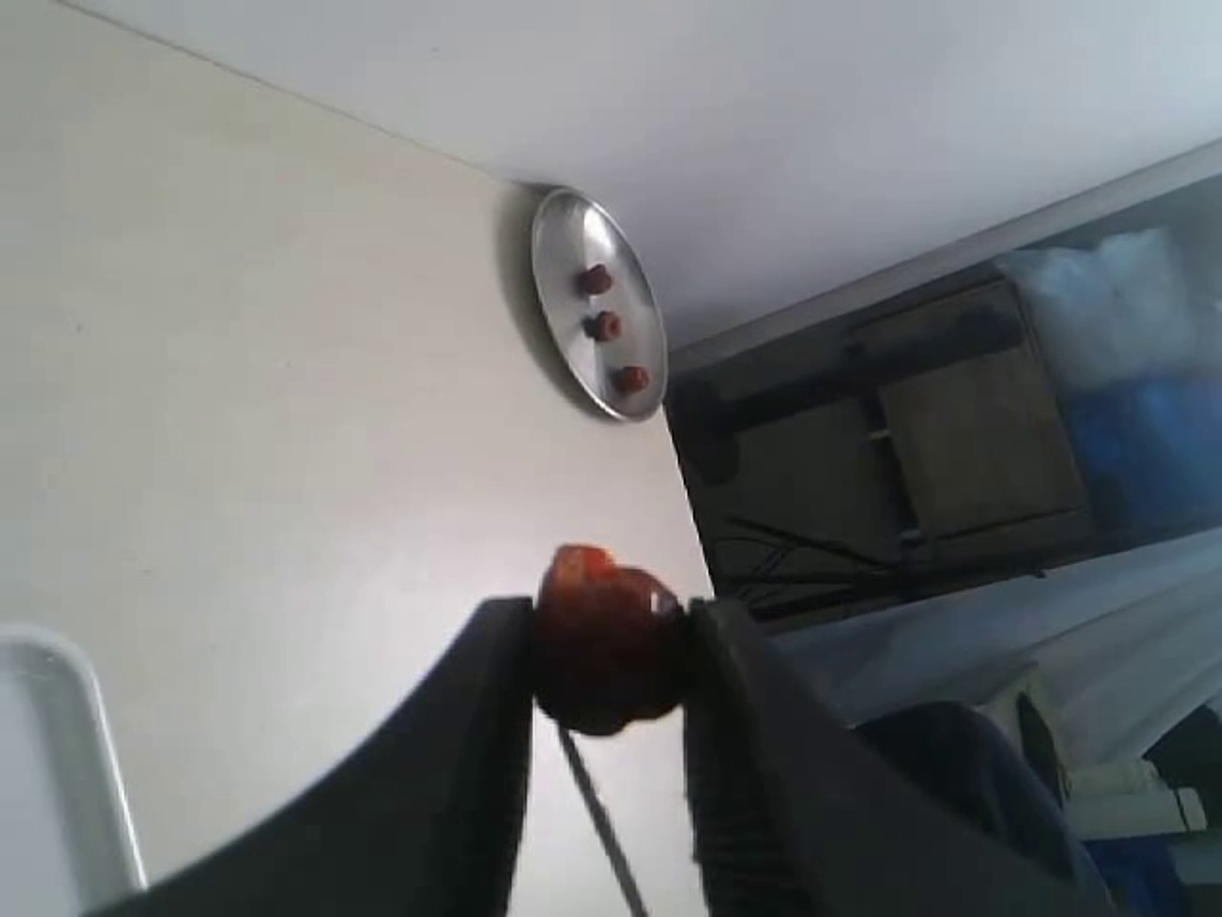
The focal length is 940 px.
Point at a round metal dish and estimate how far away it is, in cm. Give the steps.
Position in the image: (564, 270)
Edges: (547, 193), (647, 416)
Size in pixels = √((647 - 547)² + (416 - 193)²) = 244 px
Actual size ≈ 20.6 cm
Distance = focal length · actual size / size in pixels = 940 · 20.6 / 244 = 79.4 cm
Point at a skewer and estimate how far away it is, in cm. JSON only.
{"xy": [596, 812], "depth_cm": 60.3}
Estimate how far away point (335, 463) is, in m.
0.50
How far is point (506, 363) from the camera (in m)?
0.67
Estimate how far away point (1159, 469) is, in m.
3.23
